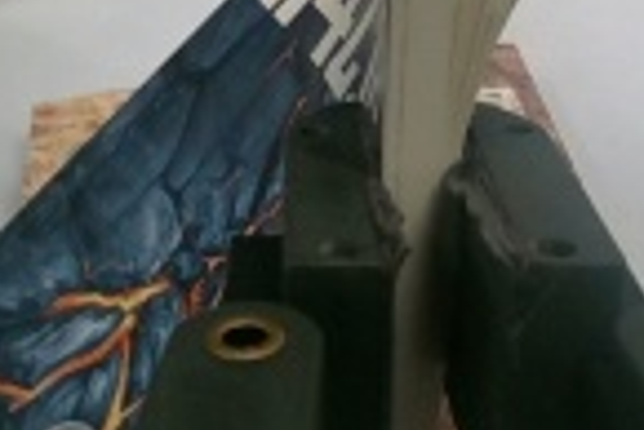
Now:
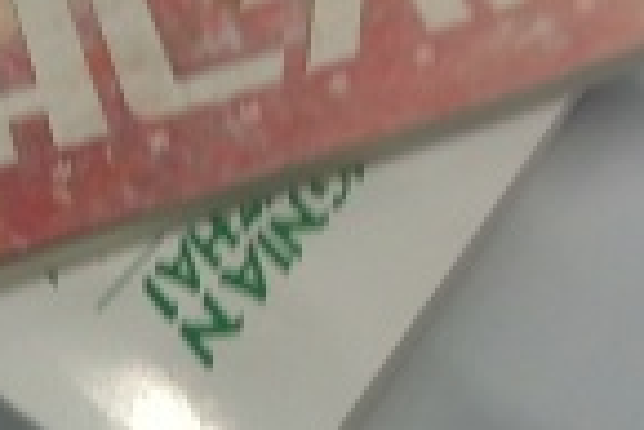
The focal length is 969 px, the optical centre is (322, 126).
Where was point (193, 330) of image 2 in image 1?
out of view
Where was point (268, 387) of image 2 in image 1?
out of view
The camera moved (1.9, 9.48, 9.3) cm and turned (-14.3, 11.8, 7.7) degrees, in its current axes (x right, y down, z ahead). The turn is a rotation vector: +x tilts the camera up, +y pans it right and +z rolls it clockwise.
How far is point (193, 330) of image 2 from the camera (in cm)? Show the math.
In image 1: out of view, so can't triangulate
Depth by eye ≈ 12.2 cm
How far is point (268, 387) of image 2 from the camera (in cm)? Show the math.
In image 1: out of view, so can't triangulate
Depth by eye ≈ 11.8 cm
